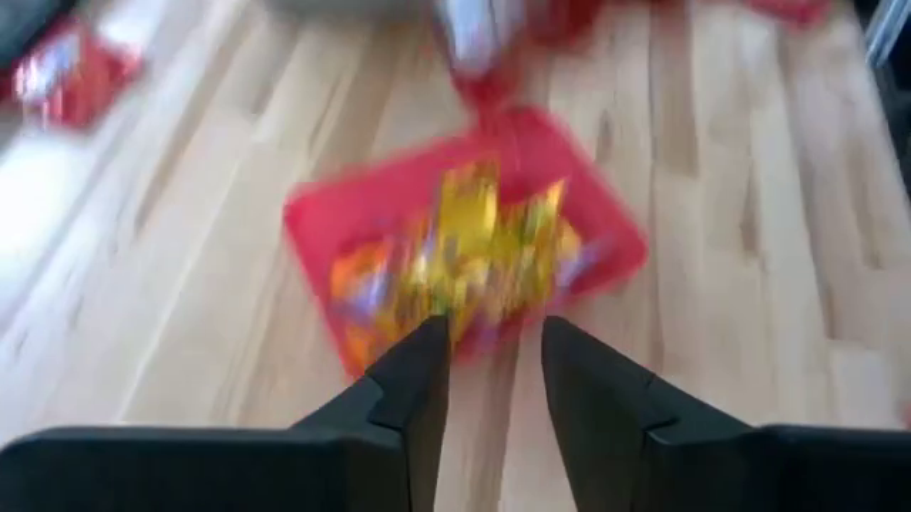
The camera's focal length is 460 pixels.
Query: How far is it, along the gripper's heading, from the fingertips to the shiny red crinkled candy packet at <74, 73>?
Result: It's 281mm.
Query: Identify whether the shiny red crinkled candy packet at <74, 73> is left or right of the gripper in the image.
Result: Left, that's it.
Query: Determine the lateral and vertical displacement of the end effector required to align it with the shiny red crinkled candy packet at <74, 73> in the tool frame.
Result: Move the gripper 306mm to the left and 71mm up.
